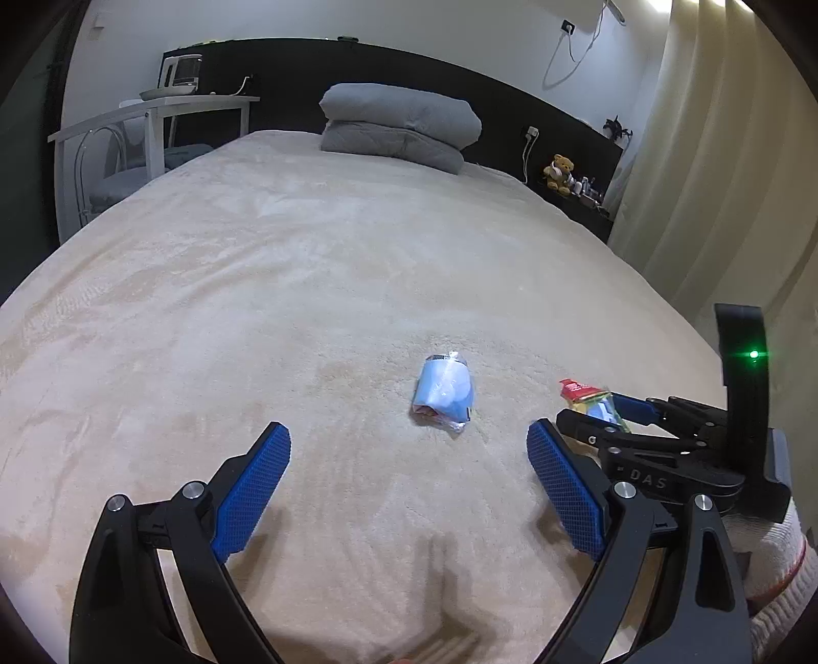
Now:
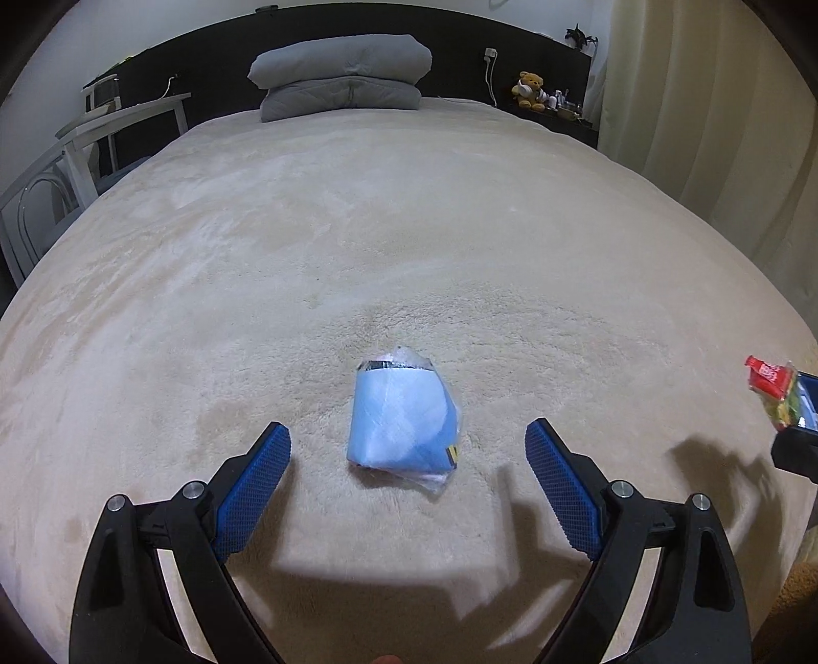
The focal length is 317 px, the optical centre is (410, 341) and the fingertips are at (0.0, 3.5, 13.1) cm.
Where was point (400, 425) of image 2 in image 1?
[449, 388]
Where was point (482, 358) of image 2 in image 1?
[488, 374]
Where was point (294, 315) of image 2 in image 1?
[379, 324]
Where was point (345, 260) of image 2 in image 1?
[411, 299]
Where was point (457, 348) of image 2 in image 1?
[474, 365]
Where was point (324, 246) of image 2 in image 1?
[397, 286]
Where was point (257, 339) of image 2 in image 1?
[359, 332]
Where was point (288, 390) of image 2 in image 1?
[379, 364]
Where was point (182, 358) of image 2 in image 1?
[303, 329]
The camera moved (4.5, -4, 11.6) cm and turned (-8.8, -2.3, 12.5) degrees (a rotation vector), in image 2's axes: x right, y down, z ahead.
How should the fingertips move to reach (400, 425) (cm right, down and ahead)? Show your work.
Match in image 1: (449, 388)
Lens distortion: small
With the camera's turn undone = (449, 388) rotated by (8.8, 2.3, -12.5) degrees = (465, 329)
Shift in y = 329 - 425 = -96 px
Pixels from centre = 329 - 341 = -12 px
Depth = (focal length · move down - pixels from centre · move ahead) / shift = (317 · (-4) - (-12) · 11.6) / (-96) = (-1268 - (-139.2)) / (-96) = -1128.8 / (-96) = 11.8 cm
Right of the camera = (x - centre x) · depth / focal length = (400 - 410) · 11.8 / 317 = -0.4 cm
Down from the camera = (y - centre y) · depth / focal length = (425 - 341) · 11.8 / 317 = 3.1 cm
Offset = (right, down, depth) - fingertips = (-0.4, 3.1, 11.8) - (0.0, 3.5, 13.1) = (-0.4, -0.4, -1.3) cm
Would the fingertips close on that exact spot? yes
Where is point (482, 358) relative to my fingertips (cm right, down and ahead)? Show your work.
Match in image 1: (488, 374)
Lens distortion: small
With the camera's turn undone = (488, 374) rotated by (8.8, 2.3, -12.5) degrees = (502, 306)
Shift in y = 306 - 358 = -52 px
Pixels from centre = 306 - 341 = -35 px
Depth = (focal length · move down - pixels from centre · move ahead) / shift = (317 · (-4) - (-35) · 11.6) / (-52) = (-1268 - (-406)) / (-52) = -862 / (-52) = 16.6 cm
Right of the camera = (x - centre x) · depth / focal length = (482 - 410) · 16.6 / 317 = 3.8 cm
Down from the camera = (y - centre y) · depth / focal length = (358 - 341) · 16.6 / 317 = 0.9 cm
Offset = (right, down, depth) - fingertips = (3.8, 0.9, 16.6) - (0.0, 3.5, 13.1) = (3.8, -2.6, 3.5) cm
Would the fingertips close on that exact spot? no
